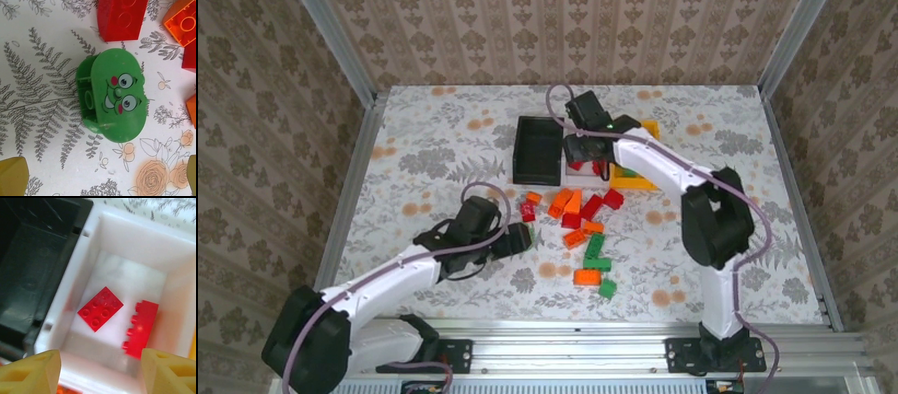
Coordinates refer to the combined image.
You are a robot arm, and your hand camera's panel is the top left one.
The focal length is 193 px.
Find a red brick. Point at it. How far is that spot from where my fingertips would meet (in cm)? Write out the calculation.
Where the fingertips would meet: pixel (108, 164), depth ≈ 9.4 cm
Red brick: pixel (124, 4), depth ≈ 13.9 cm
Ahead = object depth − fingertip depth = 13.9 − 9.4 = 4.5 cm
Right of the fingertips ≈ 1.2 cm
Down from the fingertips ≈ -9.9 cm
Total distance = √(ahead² + right² + down²) = √(4.5² + 1.2² + (-9.9)²) = 10.9 cm
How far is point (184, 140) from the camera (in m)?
0.200
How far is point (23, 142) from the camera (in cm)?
13.1
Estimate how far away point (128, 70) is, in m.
0.130
